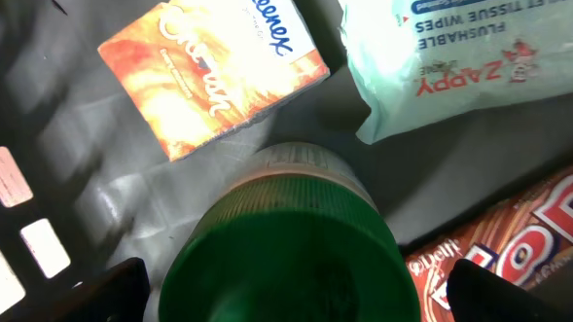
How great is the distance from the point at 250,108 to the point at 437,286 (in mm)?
118

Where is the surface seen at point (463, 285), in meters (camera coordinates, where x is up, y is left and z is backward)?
(-0.035, -0.050, -0.086)

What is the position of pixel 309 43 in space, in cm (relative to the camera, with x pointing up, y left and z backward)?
(4.4, -0.9, -11.8)

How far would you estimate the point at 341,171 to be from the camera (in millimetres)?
118

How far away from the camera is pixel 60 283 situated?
144 millimetres

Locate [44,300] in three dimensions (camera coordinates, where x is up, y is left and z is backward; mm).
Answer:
(-59, 103, -136)

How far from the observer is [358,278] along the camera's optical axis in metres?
0.07

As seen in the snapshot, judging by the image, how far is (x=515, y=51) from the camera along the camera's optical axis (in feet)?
0.38

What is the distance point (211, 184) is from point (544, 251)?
15.9cm

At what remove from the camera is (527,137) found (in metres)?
0.14

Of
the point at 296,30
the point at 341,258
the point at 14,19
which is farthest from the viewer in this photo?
the point at 14,19

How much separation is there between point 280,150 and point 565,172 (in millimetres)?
128

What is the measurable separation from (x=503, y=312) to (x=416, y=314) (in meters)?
0.02

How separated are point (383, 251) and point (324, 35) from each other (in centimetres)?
10.2

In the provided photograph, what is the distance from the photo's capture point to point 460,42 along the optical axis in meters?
0.12

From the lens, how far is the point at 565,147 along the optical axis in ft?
0.47

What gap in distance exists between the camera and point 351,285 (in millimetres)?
75

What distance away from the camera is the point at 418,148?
14.9 cm

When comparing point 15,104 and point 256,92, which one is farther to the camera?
point 15,104

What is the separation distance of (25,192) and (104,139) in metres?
0.04

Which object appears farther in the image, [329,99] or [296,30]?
[329,99]

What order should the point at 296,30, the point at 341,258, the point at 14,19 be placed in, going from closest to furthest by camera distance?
1. the point at 341,258
2. the point at 296,30
3. the point at 14,19
